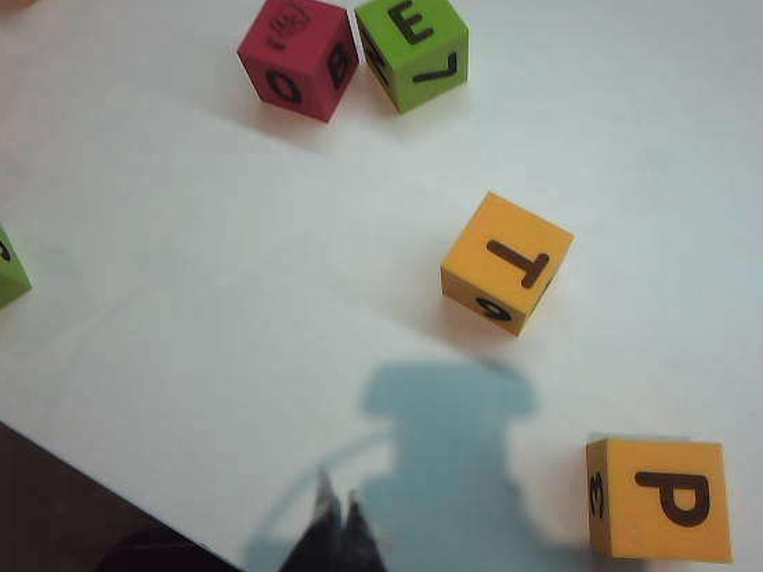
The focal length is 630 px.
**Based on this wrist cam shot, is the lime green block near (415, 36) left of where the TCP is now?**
No.

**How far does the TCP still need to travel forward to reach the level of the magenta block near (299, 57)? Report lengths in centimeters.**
31.9 centimeters.

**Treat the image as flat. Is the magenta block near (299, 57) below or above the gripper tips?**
Above.

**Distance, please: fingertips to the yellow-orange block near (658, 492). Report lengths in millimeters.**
228 millimeters.

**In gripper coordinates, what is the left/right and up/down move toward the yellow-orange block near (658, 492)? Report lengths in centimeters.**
Right by 12.0 centimeters / down by 14.6 centimeters.

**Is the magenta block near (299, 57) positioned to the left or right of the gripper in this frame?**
Left.

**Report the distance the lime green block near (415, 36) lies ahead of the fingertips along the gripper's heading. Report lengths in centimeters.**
32.6 centimeters.

